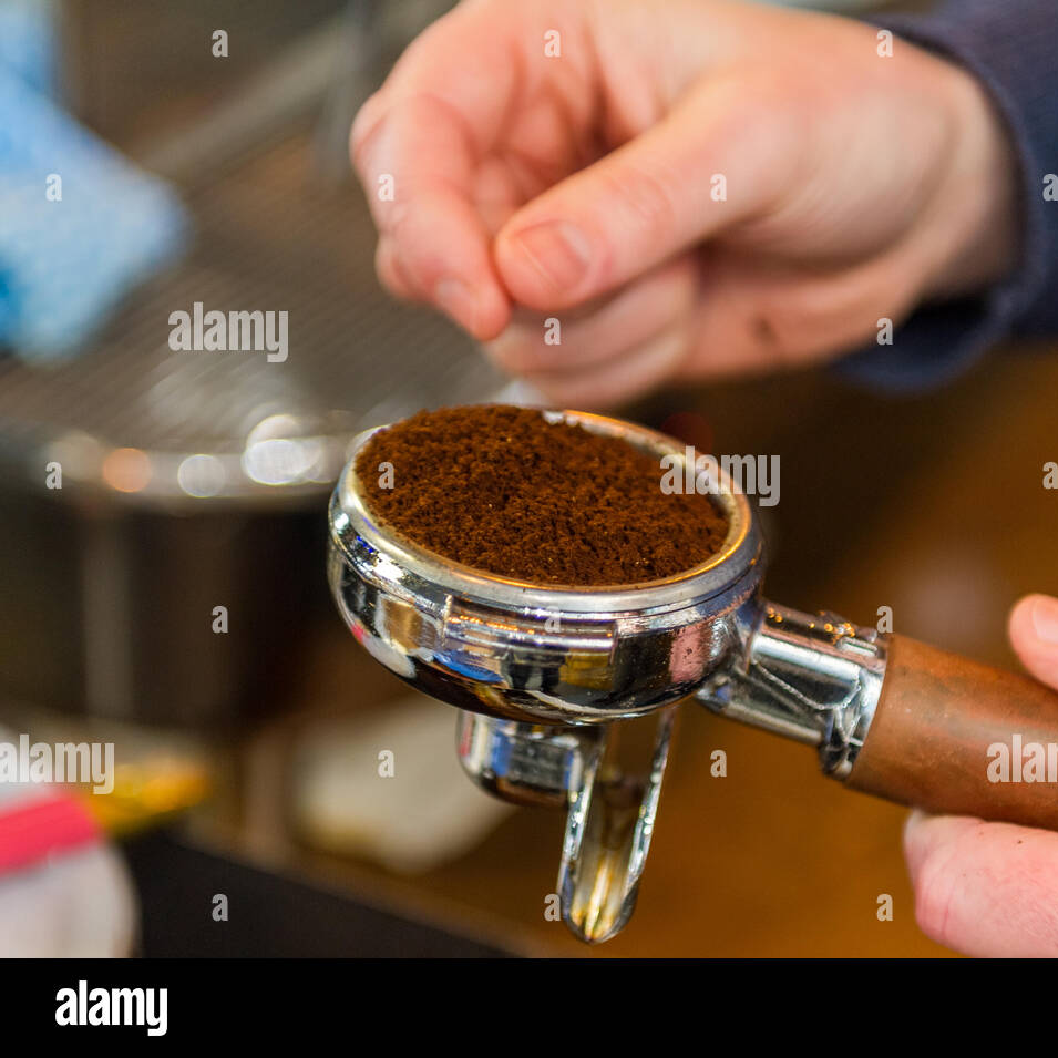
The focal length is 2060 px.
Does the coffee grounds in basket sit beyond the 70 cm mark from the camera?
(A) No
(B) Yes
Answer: A
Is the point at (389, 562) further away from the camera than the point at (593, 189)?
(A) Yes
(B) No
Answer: B
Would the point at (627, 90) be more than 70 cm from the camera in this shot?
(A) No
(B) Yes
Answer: A
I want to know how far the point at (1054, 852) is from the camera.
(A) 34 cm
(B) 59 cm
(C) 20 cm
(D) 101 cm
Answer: A
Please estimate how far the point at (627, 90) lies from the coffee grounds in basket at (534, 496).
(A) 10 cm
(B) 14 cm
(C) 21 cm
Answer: B
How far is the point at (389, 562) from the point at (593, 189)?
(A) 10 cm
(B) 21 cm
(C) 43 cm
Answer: A
